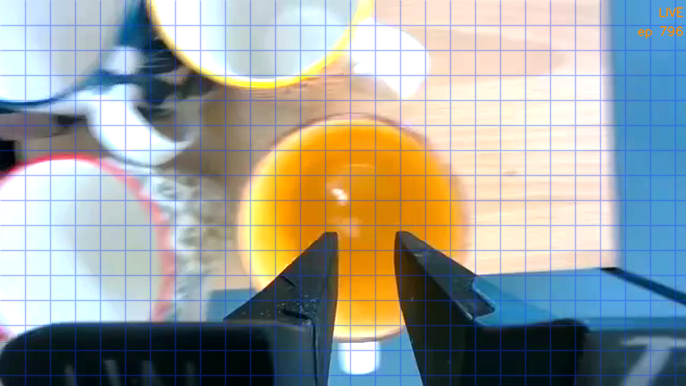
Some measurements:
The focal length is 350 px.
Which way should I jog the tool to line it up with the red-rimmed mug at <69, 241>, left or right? left
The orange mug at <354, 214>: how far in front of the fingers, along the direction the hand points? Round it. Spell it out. eight centimetres
